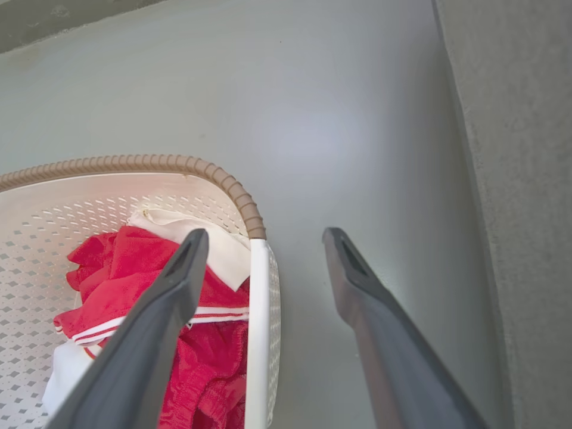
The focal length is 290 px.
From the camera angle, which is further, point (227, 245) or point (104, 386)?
point (227, 245)

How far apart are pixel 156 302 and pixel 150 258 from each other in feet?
0.59

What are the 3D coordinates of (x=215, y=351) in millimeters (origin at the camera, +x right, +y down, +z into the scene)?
(-59, 114, 235)

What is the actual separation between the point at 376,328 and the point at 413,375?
0.01m

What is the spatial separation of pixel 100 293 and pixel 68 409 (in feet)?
0.65

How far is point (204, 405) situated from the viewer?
212 millimetres

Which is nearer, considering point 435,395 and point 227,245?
point 435,395

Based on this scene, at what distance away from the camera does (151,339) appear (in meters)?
0.06

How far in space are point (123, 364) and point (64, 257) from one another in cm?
27.3

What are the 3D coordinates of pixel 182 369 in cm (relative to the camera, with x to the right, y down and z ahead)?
(-7.8, 11.8, 21.2)

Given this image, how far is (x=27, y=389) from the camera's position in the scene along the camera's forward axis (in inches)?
8.88

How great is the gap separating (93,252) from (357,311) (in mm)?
278

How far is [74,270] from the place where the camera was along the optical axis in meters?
0.27

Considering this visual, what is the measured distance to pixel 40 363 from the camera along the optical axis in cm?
24.1

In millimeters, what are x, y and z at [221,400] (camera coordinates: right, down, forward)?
(-49, 144, 218)

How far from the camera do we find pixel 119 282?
0.21 metres

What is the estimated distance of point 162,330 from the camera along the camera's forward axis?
0.07m

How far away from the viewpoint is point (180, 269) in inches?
3.40

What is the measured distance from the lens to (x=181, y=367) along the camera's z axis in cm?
21.2
